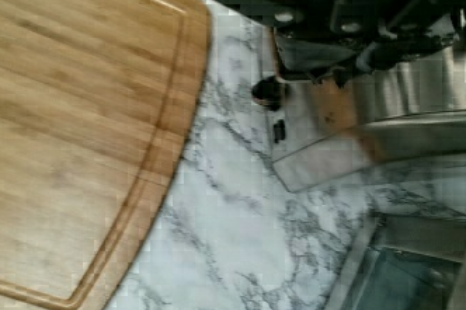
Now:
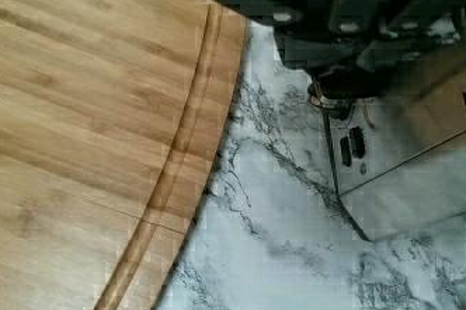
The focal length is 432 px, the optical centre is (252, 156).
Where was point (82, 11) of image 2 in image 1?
[86, 22]
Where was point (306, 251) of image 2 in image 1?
[250, 199]
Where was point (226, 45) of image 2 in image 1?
[193, 50]
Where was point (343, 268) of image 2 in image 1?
[274, 210]
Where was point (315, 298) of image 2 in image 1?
[254, 229]
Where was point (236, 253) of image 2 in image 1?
[201, 199]
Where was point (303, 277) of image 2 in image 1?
[247, 215]
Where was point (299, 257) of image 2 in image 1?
[245, 202]
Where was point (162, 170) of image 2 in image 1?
[149, 143]
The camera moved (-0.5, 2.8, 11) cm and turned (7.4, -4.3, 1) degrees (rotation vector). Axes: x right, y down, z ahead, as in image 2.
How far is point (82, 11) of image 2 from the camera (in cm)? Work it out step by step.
Same point in image 1: (86, 22)
Lens distortion: small
Without the rotation = (86, 22) rotated by (-7.4, 4.3, -1) degrees = (125, 86)
Shift in y = 86 - 11 = 75 px
Pixels from centre = 86 - 156 = -70 px
Depth = (focal length · move down - pixels from centre · move ahead) / shift = (432 · 2.8 - (-70) · 11) / 75 = (1209.6 - (-770)) / 75 = 1979.6 / 75 = 26.4 cm
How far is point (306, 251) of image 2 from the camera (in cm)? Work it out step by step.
Same point in image 1: (250, 199)
Lens distortion: small
Without the rotation = (250, 199) rotated by (-7.4, 4.3, -1) degrees = (284, 256)
Shift in x = 284 - 306 = -22 px
Pixels from centre = 284 - 252 = 32 px
Depth = (focal length · move right - pixels from centre · move ahead) / shift = (432 · (-0.5) - 32 · 11) / (-22) = (-216 - 352) / (-22) = -568 / (-22) = 25.8 cm
